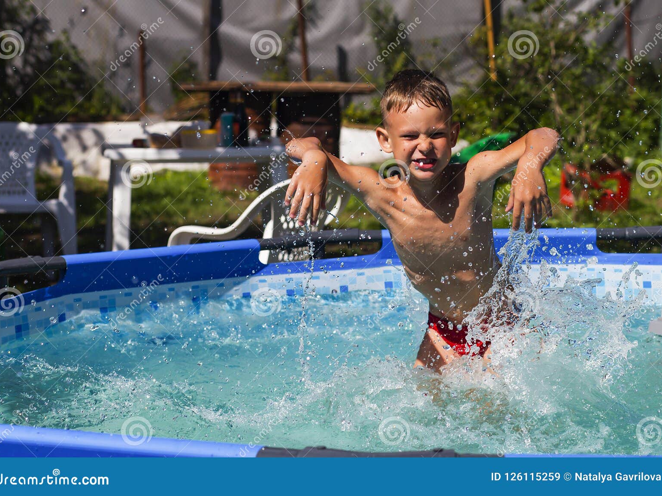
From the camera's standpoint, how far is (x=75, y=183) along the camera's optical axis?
7.61 m

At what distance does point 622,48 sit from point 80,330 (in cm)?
567

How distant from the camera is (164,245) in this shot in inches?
221

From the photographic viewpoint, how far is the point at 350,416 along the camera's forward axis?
2.53 m

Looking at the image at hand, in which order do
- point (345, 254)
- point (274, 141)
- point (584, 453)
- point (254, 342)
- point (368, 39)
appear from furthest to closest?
point (368, 39) > point (274, 141) > point (345, 254) > point (254, 342) > point (584, 453)

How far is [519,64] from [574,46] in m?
0.49

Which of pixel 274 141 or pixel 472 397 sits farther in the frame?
pixel 274 141

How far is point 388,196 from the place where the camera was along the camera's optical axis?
2.77 meters

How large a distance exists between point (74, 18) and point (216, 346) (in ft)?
17.5

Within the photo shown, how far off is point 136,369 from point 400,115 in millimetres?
1563

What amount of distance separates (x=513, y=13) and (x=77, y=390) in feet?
18.8

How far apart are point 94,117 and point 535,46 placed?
467 cm

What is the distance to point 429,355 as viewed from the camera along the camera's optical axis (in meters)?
2.89

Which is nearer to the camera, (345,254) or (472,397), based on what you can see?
(472,397)

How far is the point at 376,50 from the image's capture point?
762 cm

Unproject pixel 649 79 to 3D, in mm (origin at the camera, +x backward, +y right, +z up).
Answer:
(-6756, 2929, 1547)

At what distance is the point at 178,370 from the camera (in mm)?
3109

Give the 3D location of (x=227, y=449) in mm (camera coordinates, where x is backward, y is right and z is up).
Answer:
(-1694, -239, -465)

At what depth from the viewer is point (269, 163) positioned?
5433mm

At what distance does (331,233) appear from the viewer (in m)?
4.01

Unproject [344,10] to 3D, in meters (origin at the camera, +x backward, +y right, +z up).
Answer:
(-7.61, 0.14, 2.46)

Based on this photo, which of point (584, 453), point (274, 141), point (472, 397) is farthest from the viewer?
point (274, 141)

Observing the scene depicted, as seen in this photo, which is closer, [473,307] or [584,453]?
[584,453]
